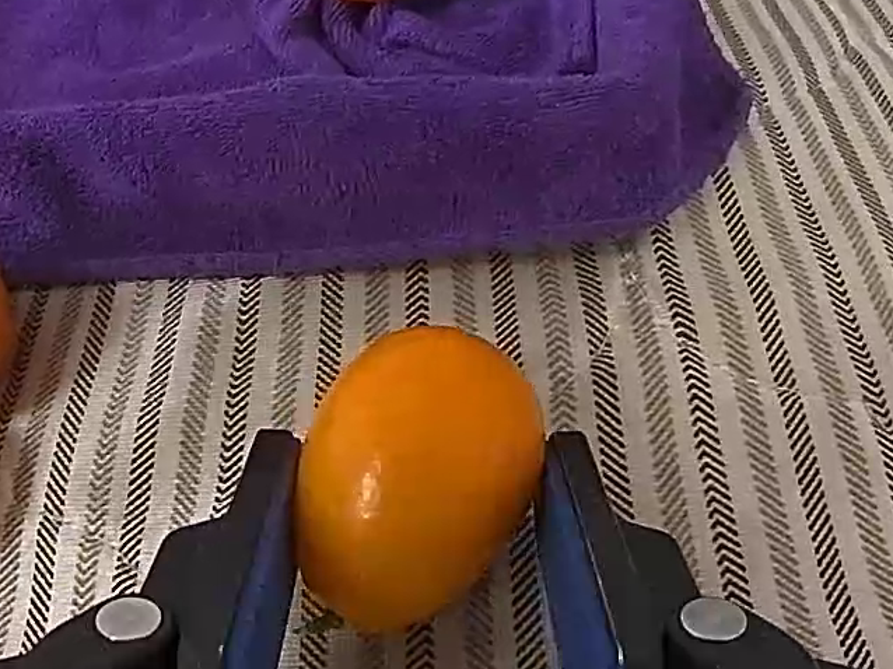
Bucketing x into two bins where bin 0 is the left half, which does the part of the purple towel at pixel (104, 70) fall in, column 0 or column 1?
column 0
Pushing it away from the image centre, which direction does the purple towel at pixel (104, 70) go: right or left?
left
